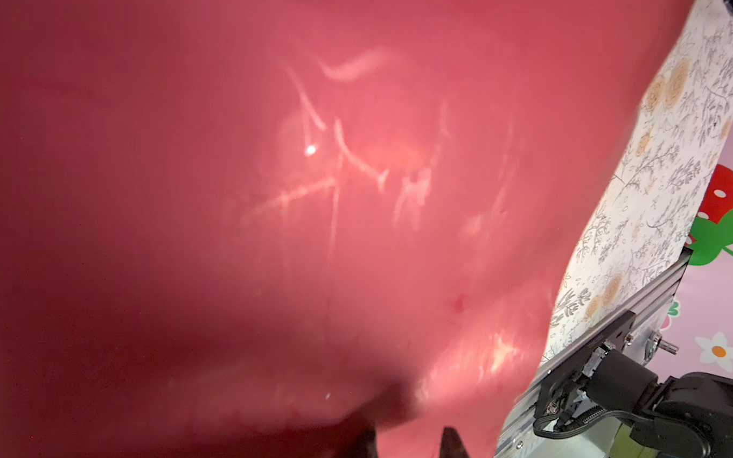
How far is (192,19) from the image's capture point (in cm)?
4.2

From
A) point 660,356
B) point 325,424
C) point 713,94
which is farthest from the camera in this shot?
point 660,356

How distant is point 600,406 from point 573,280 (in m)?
0.18

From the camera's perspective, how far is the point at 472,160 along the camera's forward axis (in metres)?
0.06

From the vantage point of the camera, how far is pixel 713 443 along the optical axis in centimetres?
28.0

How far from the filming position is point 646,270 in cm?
42.9

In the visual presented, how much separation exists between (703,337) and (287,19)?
0.80 m

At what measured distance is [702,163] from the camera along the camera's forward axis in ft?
1.34

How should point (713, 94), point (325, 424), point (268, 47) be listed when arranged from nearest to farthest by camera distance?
1. point (268, 47)
2. point (325, 424)
3. point (713, 94)

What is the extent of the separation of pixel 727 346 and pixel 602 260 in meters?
0.43

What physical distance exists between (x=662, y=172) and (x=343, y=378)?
0.42 meters

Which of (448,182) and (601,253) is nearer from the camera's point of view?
(448,182)

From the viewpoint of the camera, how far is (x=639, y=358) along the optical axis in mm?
556

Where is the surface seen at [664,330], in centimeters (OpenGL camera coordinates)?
(54.9, -17.5, -59.6)

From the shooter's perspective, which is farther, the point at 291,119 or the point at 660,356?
the point at 660,356

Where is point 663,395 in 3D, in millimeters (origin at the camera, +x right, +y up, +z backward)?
(299, -156, -323)

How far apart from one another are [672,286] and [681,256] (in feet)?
0.16

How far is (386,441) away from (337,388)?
30 mm

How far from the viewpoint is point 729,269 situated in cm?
49.9

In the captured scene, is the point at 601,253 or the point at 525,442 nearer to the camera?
the point at 601,253

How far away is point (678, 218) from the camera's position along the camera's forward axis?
430 millimetres

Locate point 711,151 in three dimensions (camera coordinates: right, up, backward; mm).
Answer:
(441, 93, -412)

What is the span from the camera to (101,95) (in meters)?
0.04
